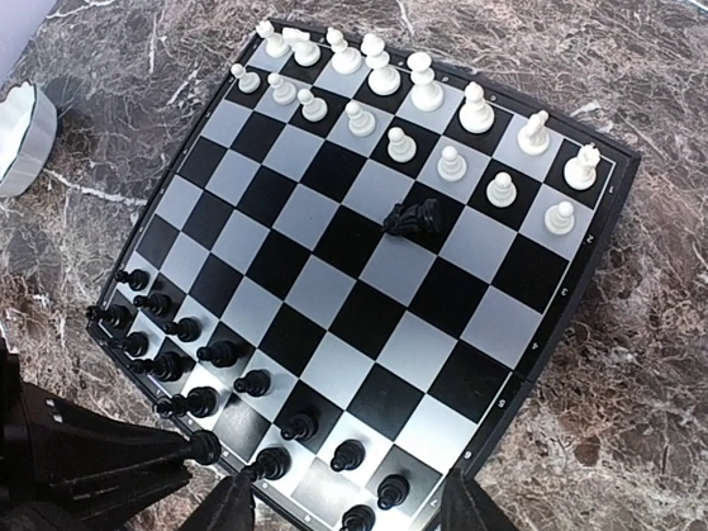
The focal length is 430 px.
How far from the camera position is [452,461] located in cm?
20.4

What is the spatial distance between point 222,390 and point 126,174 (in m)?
0.21

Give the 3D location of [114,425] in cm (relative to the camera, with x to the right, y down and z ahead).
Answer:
(-10.2, 6.7, 15.7)

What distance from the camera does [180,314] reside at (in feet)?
0.87

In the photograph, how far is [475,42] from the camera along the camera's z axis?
26.2 cm

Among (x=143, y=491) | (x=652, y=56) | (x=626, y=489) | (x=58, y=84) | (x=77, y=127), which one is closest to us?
(x=143, y=491)

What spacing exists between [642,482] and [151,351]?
316mm

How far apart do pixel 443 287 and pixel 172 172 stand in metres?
0.21

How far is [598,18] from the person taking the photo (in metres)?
0.24

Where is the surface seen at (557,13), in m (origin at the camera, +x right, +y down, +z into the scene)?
(0.145, -0.179, 0.250)

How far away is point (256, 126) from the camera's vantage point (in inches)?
10.88

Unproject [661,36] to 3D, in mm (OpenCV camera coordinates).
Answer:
(218, -163, 225)

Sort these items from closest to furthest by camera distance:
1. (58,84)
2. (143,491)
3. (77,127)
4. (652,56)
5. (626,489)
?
(143,491)
(626,489)
(652,56)
(77,127)
(58,84)

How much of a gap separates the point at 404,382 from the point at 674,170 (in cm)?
20.6

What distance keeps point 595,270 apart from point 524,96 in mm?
115

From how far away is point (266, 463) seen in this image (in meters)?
0.22

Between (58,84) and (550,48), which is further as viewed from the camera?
(58,84)

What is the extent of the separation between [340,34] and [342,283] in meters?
0.15

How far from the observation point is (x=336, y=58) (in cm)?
26.0

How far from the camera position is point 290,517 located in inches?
8.64

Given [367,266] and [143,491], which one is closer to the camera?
[143,491]

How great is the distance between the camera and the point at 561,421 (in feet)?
0.68

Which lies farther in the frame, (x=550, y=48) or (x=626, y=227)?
(x=550, y=48)
